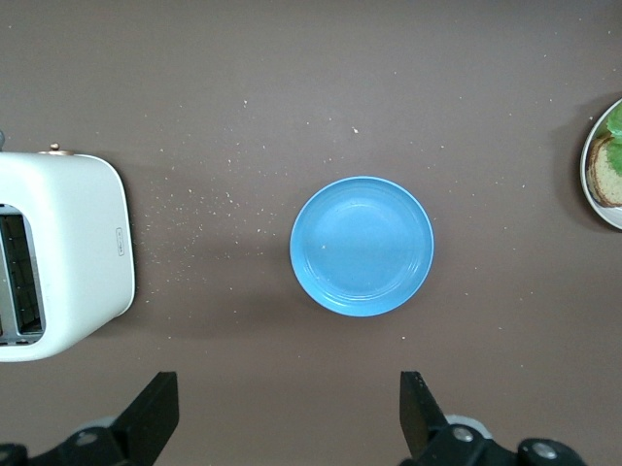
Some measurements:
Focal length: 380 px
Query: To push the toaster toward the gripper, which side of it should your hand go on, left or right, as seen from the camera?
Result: left
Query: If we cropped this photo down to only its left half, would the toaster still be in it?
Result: yes
